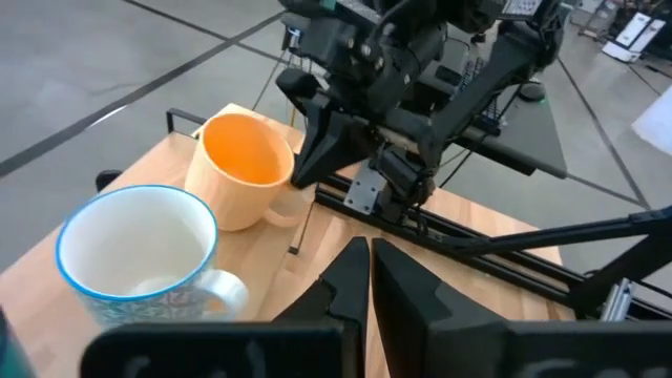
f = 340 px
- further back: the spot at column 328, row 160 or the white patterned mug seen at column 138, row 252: spot at column 328, row 160
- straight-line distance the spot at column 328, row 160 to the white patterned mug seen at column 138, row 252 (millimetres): 164
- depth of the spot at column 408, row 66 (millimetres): 305
